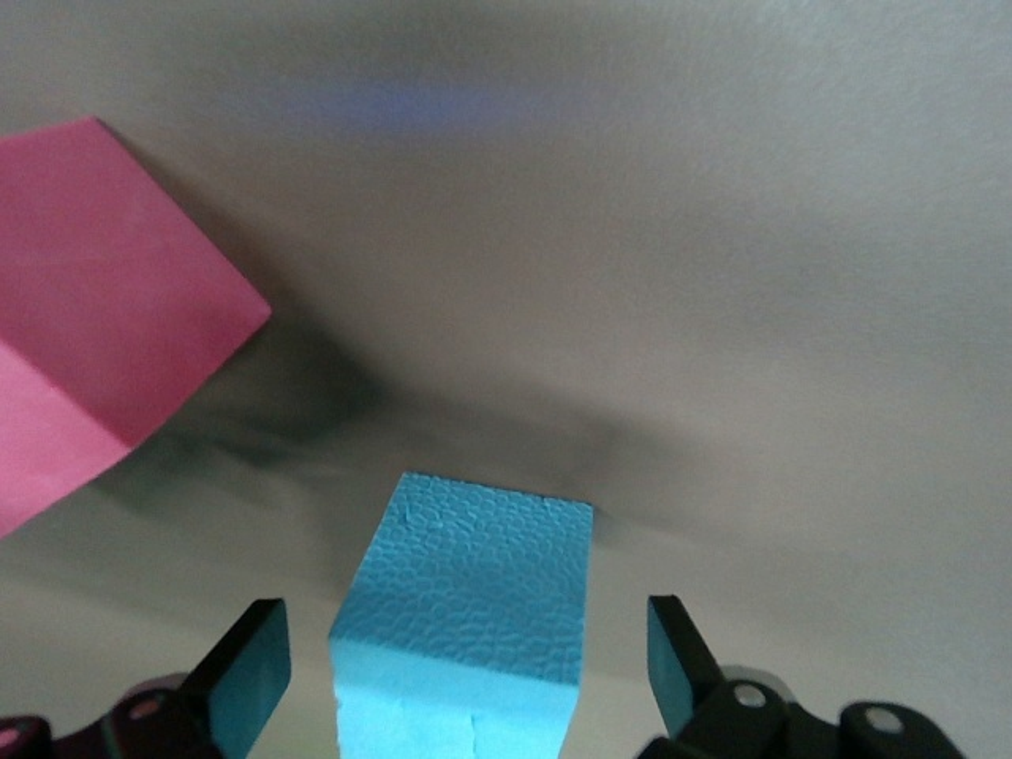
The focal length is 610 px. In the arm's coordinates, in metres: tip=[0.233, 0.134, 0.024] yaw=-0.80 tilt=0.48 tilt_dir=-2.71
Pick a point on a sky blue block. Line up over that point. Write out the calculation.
Sky blue block: at (467, 607)
Where the gripper would land: (469, 604)
Gap right in the picture: about 0.004 m
Gap up in the picture: about 0.018 m
Picture right, in the arm's axes = (cos(yaw), sin(yaw)) = (cos(-0.80), sin(-0.80)) = (0.697, -0.717)
Picture up, in the arm's axes = (-sin(yaw), cos(yaw)) = (0.717, 0.697)
Move = gap right * picture right + gap up * picture up = 0.004 * (0.697, -0.717) + 0.018 * (0.717, 0.697) = (0.016, 0.010) m
New position = tip + move = (0.233, 0.134) + (0.016, 0.010) = (0.249, 0.144) m
Length of the move = sqrt(0.016^2 + 0.010^2) = 0.019 m
Lined up before the move (within 0.02 m)? 0.019 < 0.02, so yes
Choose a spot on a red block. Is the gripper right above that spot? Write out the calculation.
Red block: at (95, 317)
Where the gripper would land: (469, 604)
Gap right in the picture: about -0.069 m
Gap up in the picture: about 0.085 m
Picture right, in the arm's axes = (cos(yaw), sin(yaw)) = (cos(-0.80), sin(-0.80)) = (0.697, -0.717)
Picture up, in the arm's axes = (-sin(yaw), cos(yaw)) = (0.717, 0.697)
Move = gap right * picture right + gap up * picture up = -0.069 * (0.697, -0.717) + 0.085 * (0.717, 0.697) = (0.013, 0.109) m
New position = tip + move = (0.233, 0.134) + (0.013, 0.109) = (0.246, 0.243) m
Length of the move = sqrt(0.013^2 + 0.109^2) = 0.110 m
Lined up (within 0.02 m)? 0.110 >= 0.02, so no
